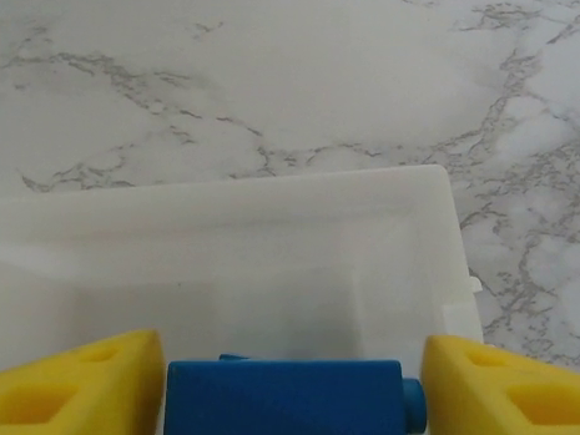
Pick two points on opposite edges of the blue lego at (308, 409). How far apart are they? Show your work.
Actual size ≈ 4.2 cm
Opposite edges: (165, 409), (424, 409)
Size in the image = 424 − 165 = 259 px
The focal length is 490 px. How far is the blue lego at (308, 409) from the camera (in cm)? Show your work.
Distance = focal length × actual size / size in the image = 490 × 4.2 / 259 = 7.9 cm
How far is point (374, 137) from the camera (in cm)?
20.2
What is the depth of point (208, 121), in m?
0.202
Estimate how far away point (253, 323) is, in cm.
17.3
